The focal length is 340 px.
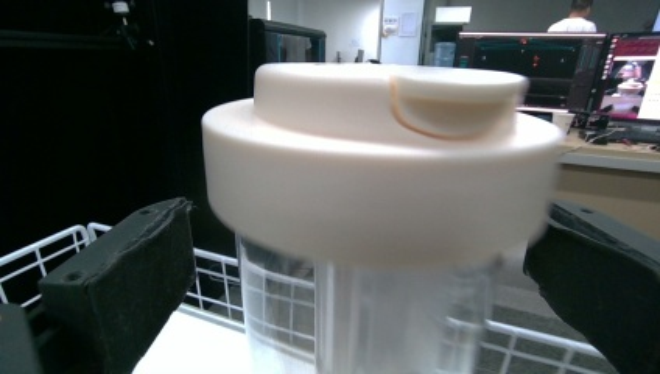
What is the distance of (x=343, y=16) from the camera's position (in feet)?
14.135

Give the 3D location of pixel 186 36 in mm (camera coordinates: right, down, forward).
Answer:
(-509, -540, 1199)

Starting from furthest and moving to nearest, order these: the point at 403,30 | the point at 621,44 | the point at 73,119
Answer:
the point at 403,30
the point at 621,44
the point at 73,119

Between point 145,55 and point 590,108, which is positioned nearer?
point 145,55

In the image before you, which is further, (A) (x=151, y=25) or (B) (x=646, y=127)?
(B) (x=646, y=127)

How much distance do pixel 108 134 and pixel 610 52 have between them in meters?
2.052

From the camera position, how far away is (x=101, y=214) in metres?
1.224

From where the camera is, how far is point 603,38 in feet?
4.703

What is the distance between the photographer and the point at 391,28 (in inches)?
164.48

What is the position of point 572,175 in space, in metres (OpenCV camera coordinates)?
(0.930, -0.048, 1.281)

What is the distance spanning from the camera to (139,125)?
125.4cm

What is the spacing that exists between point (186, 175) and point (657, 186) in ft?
5.686

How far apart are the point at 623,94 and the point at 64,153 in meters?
2.163

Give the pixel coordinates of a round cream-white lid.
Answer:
[382,179]

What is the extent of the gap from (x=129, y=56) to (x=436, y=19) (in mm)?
3674

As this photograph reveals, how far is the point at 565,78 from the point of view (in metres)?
1.526

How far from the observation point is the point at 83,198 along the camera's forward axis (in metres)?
1.141

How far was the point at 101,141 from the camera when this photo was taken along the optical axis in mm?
1188
